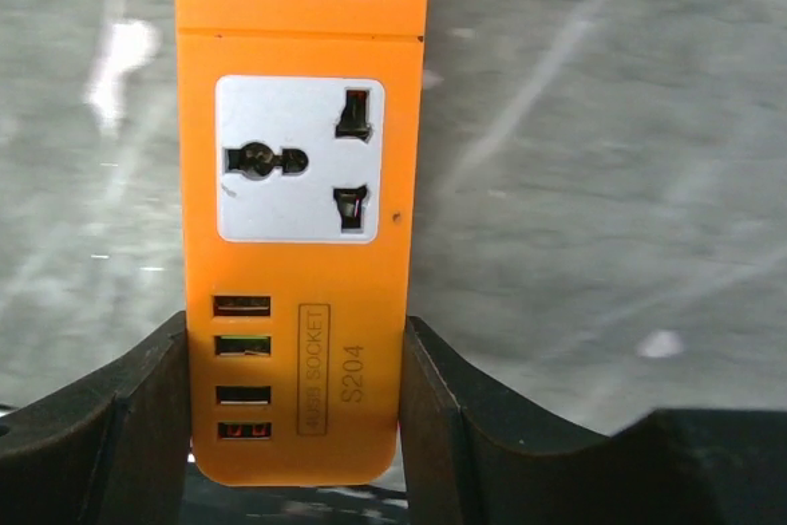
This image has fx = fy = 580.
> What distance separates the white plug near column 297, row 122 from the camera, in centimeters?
Roughly 11.7 cm from the viewpoint.
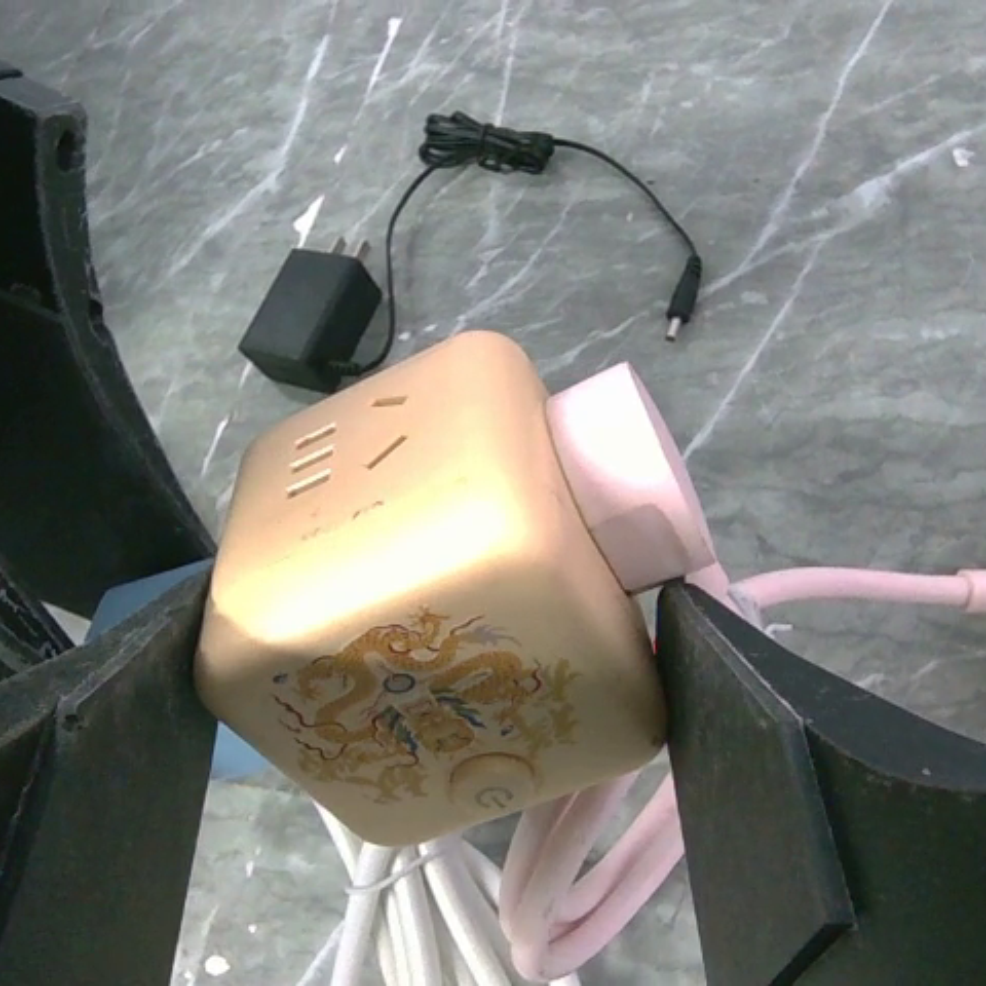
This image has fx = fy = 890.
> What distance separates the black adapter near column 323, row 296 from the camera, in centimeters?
Roughly 33.9 cm from the viewpoint.
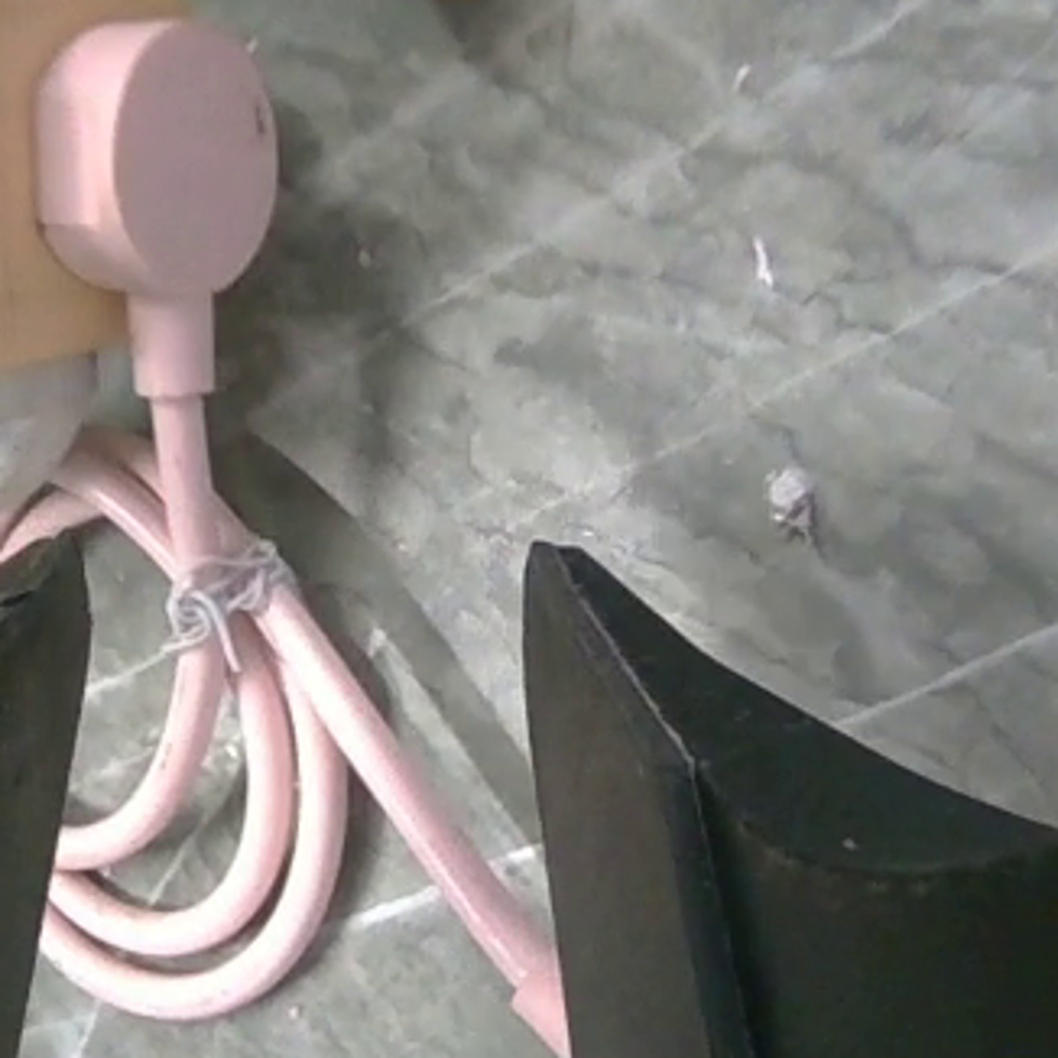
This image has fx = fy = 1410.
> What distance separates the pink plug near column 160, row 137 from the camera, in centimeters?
Roughly 17.8 cm from the viewpoint.
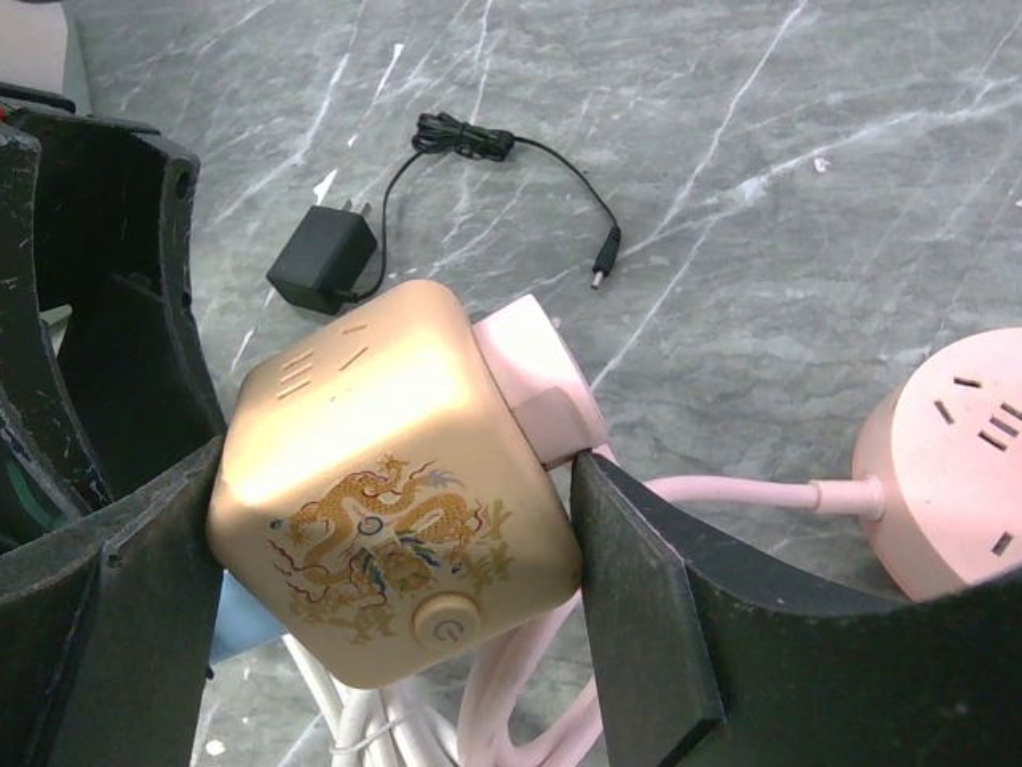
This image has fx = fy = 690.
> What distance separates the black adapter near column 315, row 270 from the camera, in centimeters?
Roughly 34.2 cm from the viewpoint.
